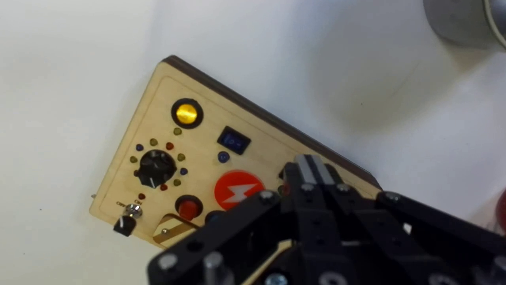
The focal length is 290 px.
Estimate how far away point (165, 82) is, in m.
0.194
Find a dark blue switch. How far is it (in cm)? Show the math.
Location: (234, 140)
Edge pixels: (221, 133), (246, 148)
Size in pixels = √((246 - 221)² + (148 - 133)²) = 29 px
Actual size ≈ 2.1 cm
Distance from the camera = focal length · actual size / size in pixels = 290 · 2.1 / 29 = 21.0 cm
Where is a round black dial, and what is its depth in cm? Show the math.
Location: (157, 168)
Edge pixels: (141, 182), (169, 154)
Size in pixels = √((169 - 141)² + (182 - 154)²) = 40 px
Actual size ≈ 2.8 cm
Distance from the camera = focal length · actual size / size in pixels = 290 · 2.8 / 40 = 20.3 cm
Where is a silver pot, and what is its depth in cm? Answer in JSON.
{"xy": [458, 19], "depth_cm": 16.1}
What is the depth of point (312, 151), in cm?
20.9
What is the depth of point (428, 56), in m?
0.203
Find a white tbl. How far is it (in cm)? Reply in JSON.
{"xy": [79, 79], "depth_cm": 22.5}
